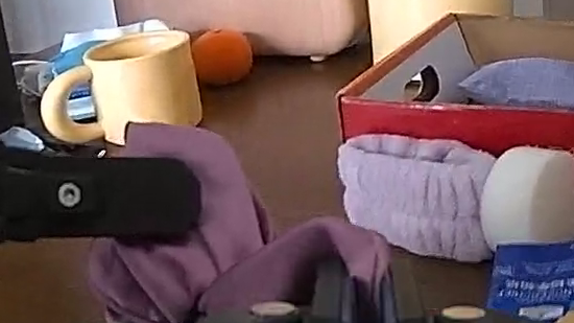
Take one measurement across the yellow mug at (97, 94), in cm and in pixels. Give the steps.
Real size ≈ 13.7 cm
Edges: (40, 104), (196, 77)
Size in the image = √((196 − 40)² + (104 − 77)²) = 158 px
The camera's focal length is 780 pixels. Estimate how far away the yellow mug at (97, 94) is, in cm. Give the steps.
Depth = focal length × real size ÷ size in the image = 780 × 13.7 ÷ 158 = 67.6 cm
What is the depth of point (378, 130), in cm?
48.1
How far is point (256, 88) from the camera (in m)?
0.772
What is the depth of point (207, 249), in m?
0.178
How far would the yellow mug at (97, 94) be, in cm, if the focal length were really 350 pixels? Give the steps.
Depth = focal length × real size ÷ size in the image = 350 × 13.7 ÷ 158 = 30.3 cm
